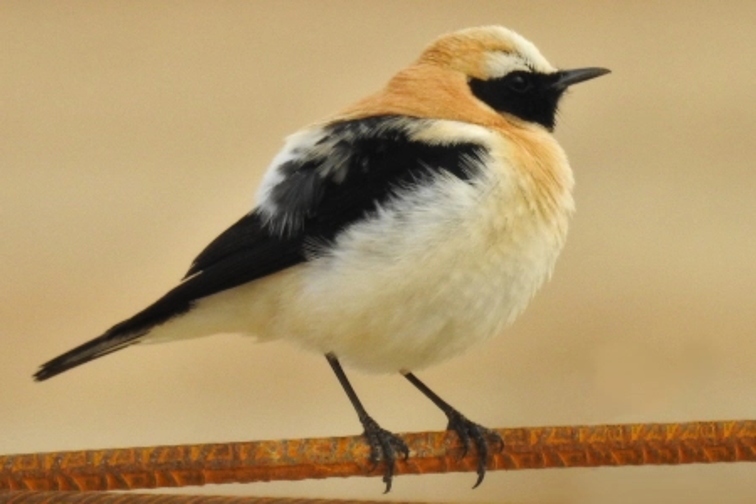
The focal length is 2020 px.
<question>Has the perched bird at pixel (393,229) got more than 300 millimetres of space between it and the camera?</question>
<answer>Yes.</answer>
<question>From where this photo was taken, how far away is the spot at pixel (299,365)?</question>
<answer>Around 643 millimetres.</answer>
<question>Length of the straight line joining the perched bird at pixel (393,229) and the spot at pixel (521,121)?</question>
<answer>Around 66 millimetres.</answer>
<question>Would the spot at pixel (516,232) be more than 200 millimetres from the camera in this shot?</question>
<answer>Yes.</answer>
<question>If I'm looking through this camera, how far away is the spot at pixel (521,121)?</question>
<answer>Around 506 millimetres.</answer>
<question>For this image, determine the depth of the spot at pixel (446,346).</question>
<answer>Around 466 millimetres.</answer>
